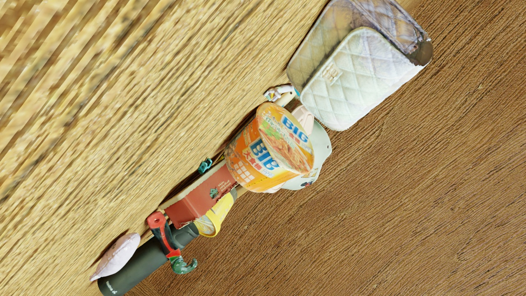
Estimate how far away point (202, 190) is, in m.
0.705
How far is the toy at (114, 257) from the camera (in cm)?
65.0
